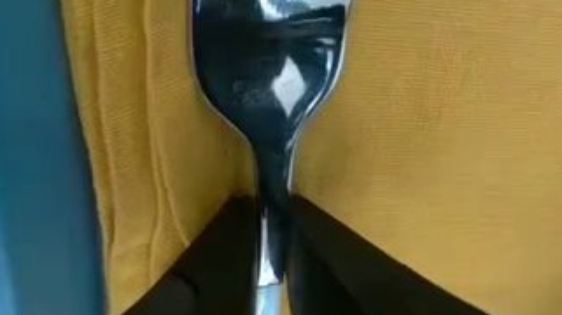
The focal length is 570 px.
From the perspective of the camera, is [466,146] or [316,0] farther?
[466,146]

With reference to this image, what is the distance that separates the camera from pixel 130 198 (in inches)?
3.84

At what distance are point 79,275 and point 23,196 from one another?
0.02 m

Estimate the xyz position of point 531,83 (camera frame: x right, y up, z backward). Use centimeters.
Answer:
(4.4, 1.3, -10.6)

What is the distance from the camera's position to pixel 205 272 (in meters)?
0.07

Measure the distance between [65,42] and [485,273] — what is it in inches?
3.87

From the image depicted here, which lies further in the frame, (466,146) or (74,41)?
(466,146)

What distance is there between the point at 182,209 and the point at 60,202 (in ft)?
0.07

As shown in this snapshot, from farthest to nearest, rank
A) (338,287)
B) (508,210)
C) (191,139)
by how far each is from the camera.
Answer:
(508,210) → (191,139) → (338,287)

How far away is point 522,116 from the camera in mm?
109

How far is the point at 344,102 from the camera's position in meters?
0.10

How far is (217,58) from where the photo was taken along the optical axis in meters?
0.09

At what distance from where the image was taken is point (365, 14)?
3.64 inches

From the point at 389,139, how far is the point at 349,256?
0.03m

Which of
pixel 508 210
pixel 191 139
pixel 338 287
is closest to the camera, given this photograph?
pixel 338 287

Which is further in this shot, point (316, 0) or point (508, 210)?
point (508, 210)

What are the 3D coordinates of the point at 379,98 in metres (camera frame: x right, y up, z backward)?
(0.017, 0.010, -0.101)

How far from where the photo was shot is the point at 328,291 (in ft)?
0.26

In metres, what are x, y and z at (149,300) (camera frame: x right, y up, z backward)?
(-0.016, -0.017, -0.067)

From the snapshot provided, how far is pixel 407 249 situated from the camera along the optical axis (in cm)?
12.2

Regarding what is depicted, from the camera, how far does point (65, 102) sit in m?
0.09

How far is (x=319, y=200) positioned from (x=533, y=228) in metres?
0.05
